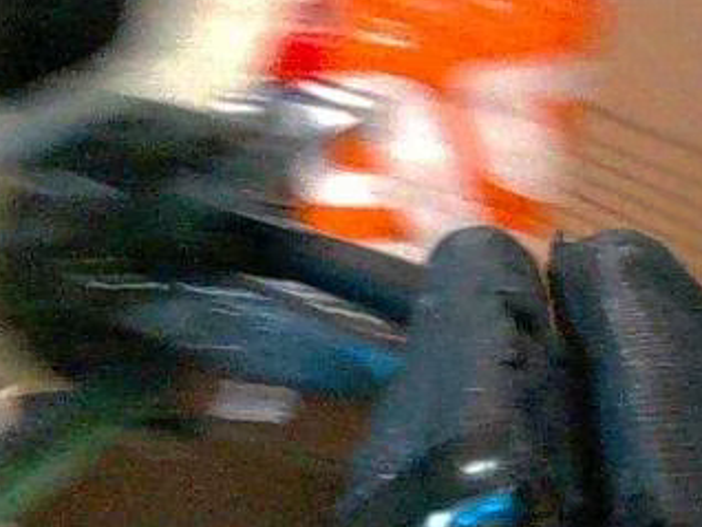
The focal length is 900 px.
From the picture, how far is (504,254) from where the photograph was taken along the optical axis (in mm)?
84

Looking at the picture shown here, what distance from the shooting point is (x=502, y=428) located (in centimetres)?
6.1

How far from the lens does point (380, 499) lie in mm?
64

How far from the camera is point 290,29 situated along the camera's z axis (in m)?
0.86

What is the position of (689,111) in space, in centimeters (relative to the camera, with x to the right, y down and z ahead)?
(21.2, -9.5, 52.7)

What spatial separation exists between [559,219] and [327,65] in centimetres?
26.2

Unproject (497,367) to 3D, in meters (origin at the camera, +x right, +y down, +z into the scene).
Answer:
(0.011, 0.008, 0.066)

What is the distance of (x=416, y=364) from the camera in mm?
71

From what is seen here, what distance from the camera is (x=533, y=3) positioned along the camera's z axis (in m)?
0.68

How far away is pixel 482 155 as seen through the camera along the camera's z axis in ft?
2.34

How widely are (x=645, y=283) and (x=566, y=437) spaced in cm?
1.9

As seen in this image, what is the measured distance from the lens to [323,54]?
828mm

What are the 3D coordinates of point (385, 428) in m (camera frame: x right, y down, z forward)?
(0.003, 0.012, 0.067)

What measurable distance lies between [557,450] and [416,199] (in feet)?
2.23

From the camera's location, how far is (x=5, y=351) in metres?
0.15
